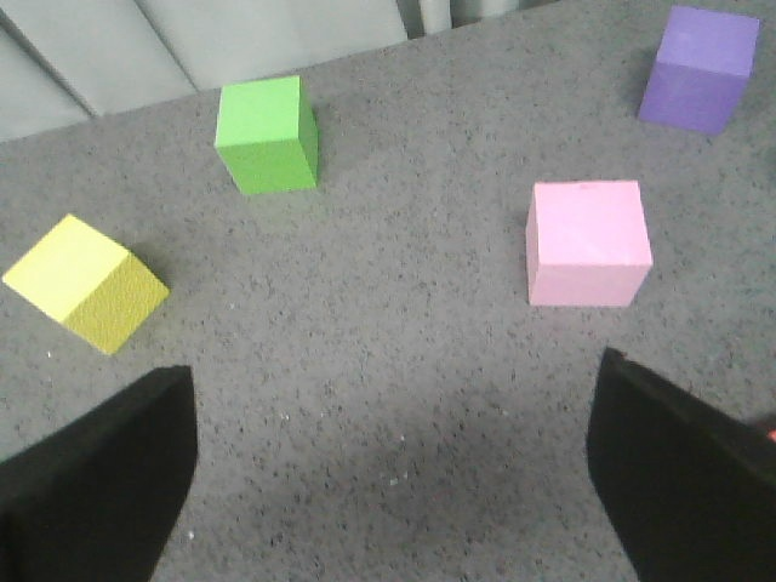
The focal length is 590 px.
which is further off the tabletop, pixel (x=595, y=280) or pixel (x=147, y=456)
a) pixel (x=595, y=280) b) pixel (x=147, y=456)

b

